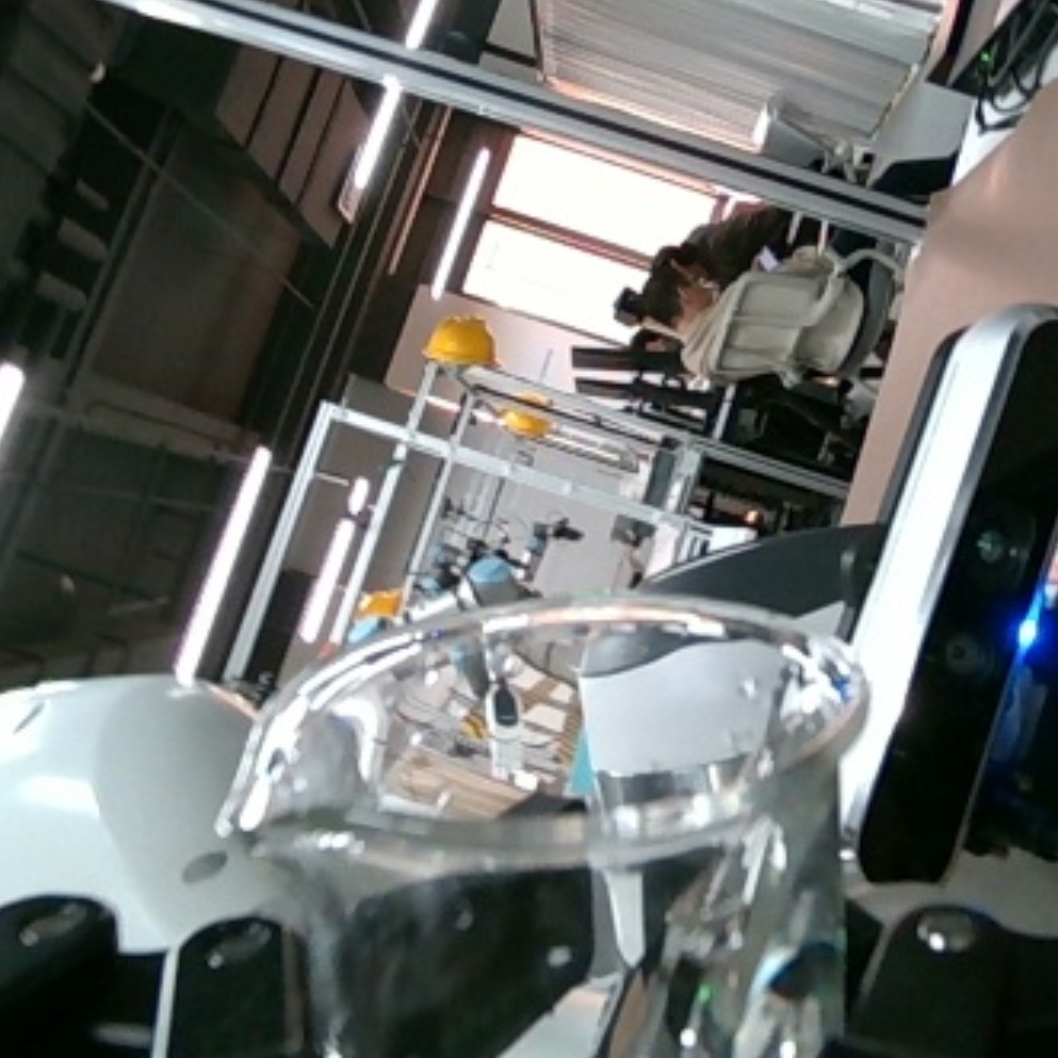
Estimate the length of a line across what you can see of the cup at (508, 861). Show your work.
Real size ≈ 5.0 cm
Opposite edges: (276, 861), (839, 861)
Size in the image = 839 - 276 = 563 px
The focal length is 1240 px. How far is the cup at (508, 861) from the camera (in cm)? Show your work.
Depth = focal length × real size / size in the image = 1240 × 5.0 / 563 = 11.0 cm
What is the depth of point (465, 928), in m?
0.103
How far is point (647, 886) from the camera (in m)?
0.106
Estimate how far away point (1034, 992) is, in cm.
10.4
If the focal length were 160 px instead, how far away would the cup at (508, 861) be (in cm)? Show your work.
Depth = focal length × real size / size in the image = 160 × 5.0 / 563 = 1.4 cm
